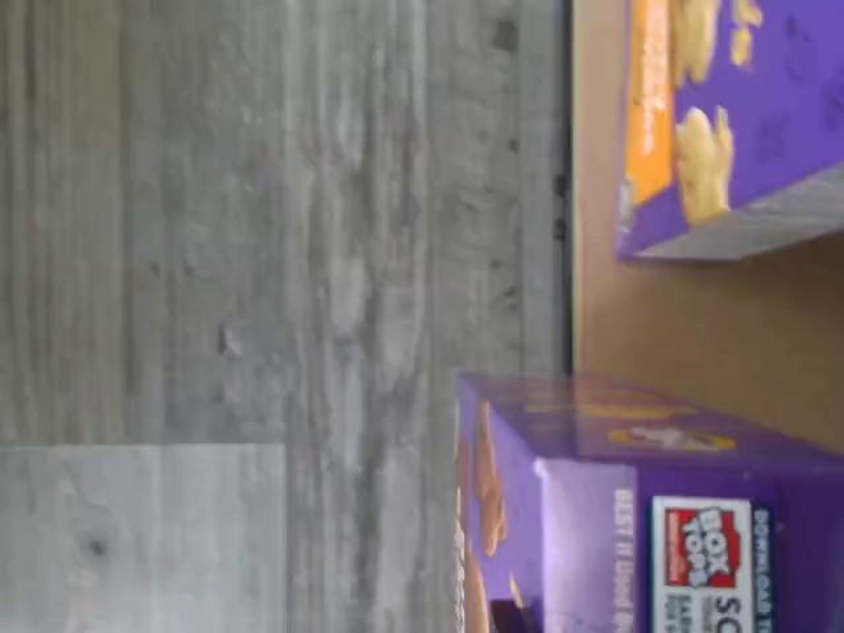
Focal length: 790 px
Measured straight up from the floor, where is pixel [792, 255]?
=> Approx. 73 mm
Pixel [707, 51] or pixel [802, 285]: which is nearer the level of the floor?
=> Pixel [802, 285]
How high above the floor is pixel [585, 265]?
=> Approx. 68 mm
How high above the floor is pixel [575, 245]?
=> Approx. 65 mm
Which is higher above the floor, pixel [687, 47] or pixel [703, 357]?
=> Pixel [687, 47]
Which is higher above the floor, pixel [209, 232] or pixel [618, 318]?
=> Pixel [618, 318]
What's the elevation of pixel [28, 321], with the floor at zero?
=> Approx. 0 mm
